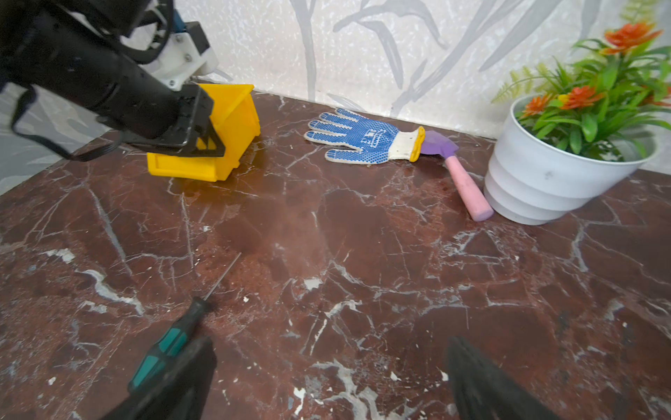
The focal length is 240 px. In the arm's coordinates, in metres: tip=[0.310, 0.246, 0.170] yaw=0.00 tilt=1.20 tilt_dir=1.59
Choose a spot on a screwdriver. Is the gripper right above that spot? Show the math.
Screwdriver: at (166, 347)
Going straight down, the gripper lands at: (340, 398)
Error right in the picture ≈ -0.163 m
Error up in the picture ≈ 0.033 m
Picture right, in the arm's axes = (cos(yaw), sin(yaw)) = (cos(0.00), sin(0.00)) = (1.000, 0.000)
Picture up, in the arm's axes = (-sin(yaw), cos(yaw)) = (0.000, 1.000)
Move = error right · picture right + error up · picture up = -0.163 · (1.000, 0.000) + 0.033 · (0.000, 1.000) = (-0.163, 0.033) m
Target = tip + move = (0.310, 0.246) + (-0.163, 0.033) = (0.147, 0.279) m
Length of the move = √((-0.163)² + 0.033²) = 0.166 m
Lined up (within 0.02 m)? 0.166 ≥ 0.02, so no
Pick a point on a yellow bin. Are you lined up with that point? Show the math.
Yellow bin: at (234, 117)
Going straight down, the gripper lands at: (340, 398)
Error right in the picture ≈ -0.168 m
Error up in the picture ≈ 0.348 m
Picture right, in the arm's axes = (cos(yaw), sin(yaw)) = (cos(0.00), sin(0.00)) = (1.000, 0.000)
Picture up, in the arm's axes = (-sin(yaw), cos(yaw)) = (0.000, 1.000)
Move = error right · picture right + error up · picture up = -0.168 · (1.000, 0.000) + 0.348 · (0.000, 1.000) = (-0.168, 0.348) m
Target = tip + move = (0.310, 0.246) + (-0.168, 0.348) = (0.142, 0.594) m
Length of the move = √((-0.168)² + 0.348²) = 0.386 m
Lined up (within 0.02 m)? 0.386 ≥ 0.02, so no
